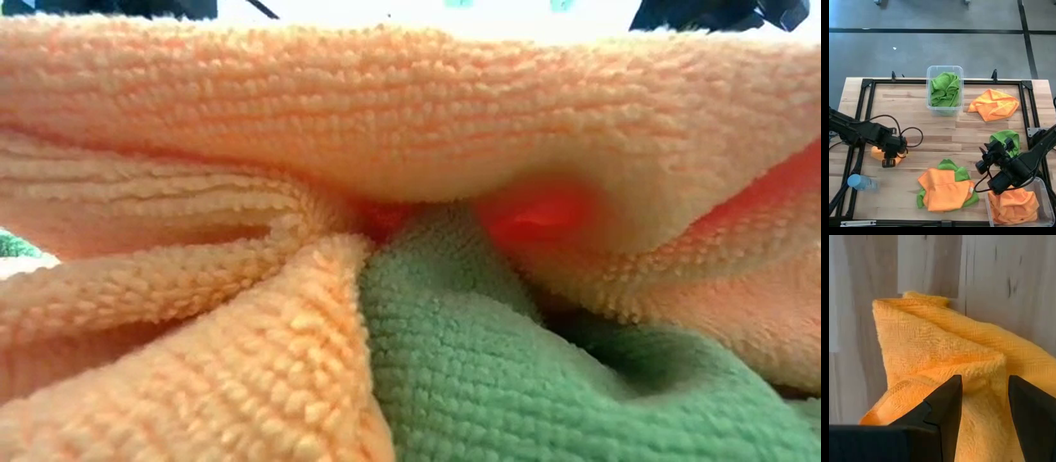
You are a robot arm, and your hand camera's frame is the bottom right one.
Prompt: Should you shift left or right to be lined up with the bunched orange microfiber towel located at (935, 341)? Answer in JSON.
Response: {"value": "left"}

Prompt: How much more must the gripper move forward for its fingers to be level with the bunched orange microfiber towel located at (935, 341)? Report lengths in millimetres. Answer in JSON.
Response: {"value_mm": 24}

